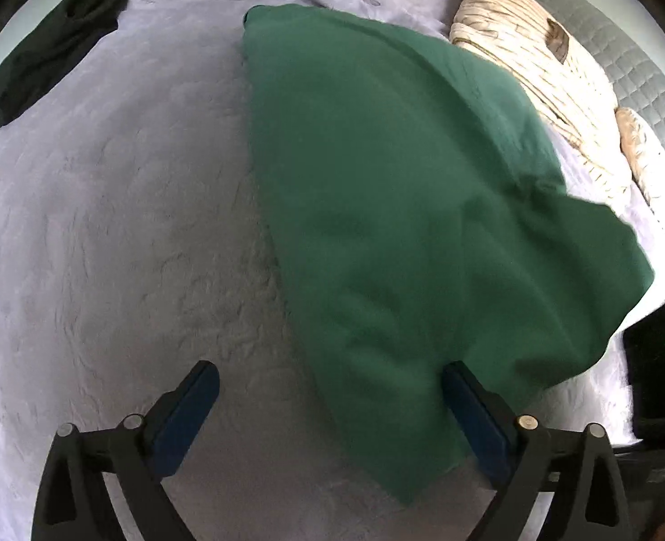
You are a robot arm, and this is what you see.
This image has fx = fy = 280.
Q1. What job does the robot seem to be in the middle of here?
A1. Handling or folding cloth

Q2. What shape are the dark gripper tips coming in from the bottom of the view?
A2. They are angled, with flat, slanted finger pads and an open gap in each frame.

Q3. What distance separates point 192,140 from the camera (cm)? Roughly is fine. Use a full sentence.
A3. The camera sees point 192,140 at a depth of 15 centimeters.

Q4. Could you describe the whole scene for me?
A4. A large piece of green fabric lies partly bunched up on a pale, greyish-lilac textured cover. Two dark gripper fingers with blue pads reach in from the bottom, one of them against the fabric. Something cream and streaked sits at the top right, and a dark cloth is in the top left corner.

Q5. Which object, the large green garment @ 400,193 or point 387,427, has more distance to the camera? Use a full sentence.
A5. In this photo, of the large green garment @ 400,193 and point 387,427, the more distant one is the large green garment @ 400,193.

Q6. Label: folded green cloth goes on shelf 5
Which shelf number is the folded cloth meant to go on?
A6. Shelf 5

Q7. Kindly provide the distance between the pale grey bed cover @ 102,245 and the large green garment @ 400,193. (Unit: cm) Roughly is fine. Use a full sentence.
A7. Measured point to point, the pale grey bed cover @ 102,245 and the large green garment @ 400,193 are 16 centimeters apart.

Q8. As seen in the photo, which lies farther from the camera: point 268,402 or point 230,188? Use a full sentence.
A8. Measured from the camera, the farther of point 268,402 and point 230,188 is point 230,188.

